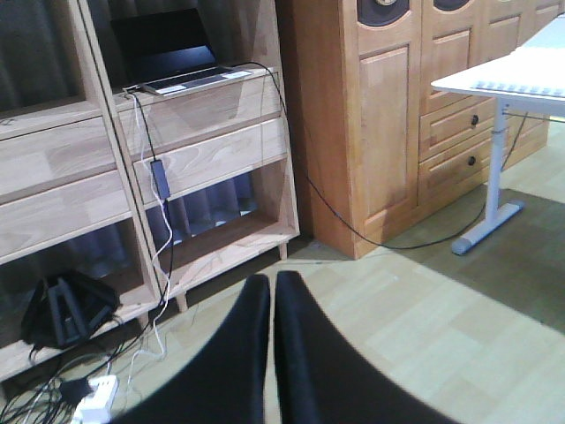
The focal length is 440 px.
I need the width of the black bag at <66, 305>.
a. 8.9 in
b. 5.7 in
a.

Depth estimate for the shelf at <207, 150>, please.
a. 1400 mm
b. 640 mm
a.

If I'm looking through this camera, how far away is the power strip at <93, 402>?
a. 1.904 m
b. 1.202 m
b.

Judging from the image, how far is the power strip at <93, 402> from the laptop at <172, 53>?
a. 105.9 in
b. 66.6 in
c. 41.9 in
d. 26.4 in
c.

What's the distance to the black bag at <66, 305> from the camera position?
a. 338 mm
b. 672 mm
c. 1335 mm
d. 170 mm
c.

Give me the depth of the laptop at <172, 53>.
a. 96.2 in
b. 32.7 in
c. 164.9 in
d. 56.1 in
d.

